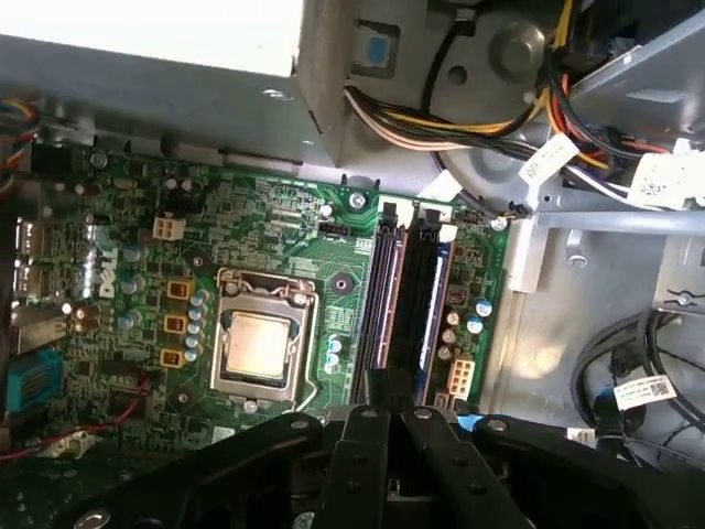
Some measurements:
Give me the range from the camera to the processor socket @ <268, 313>. Report lengths in inches. 8.8in.
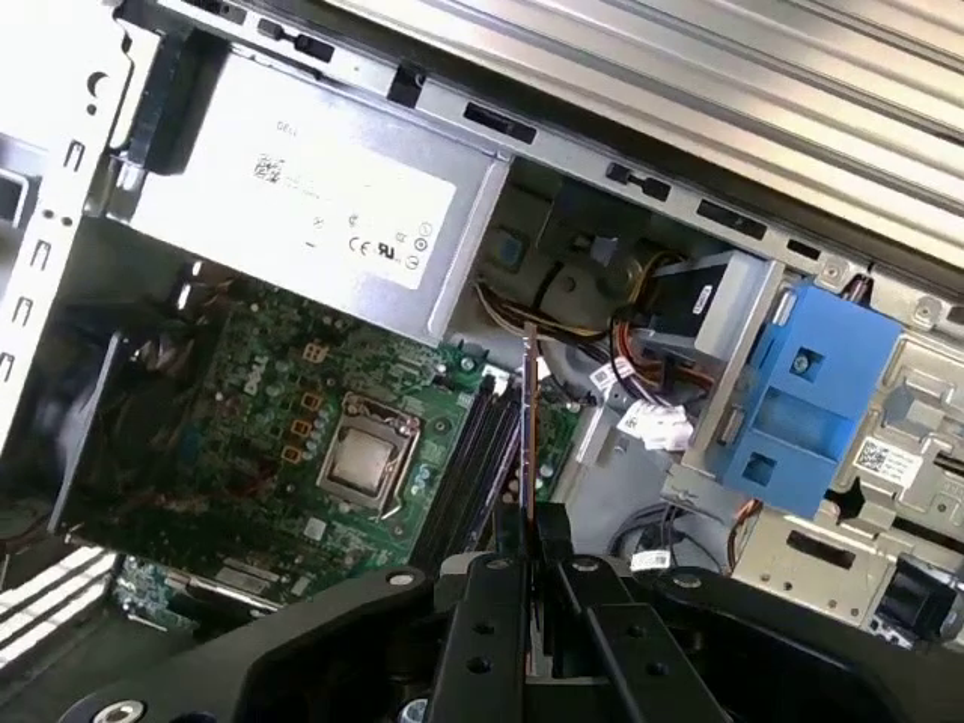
Give me the range from the camera to the processor socket. Report lengths in inches. 14.9in.
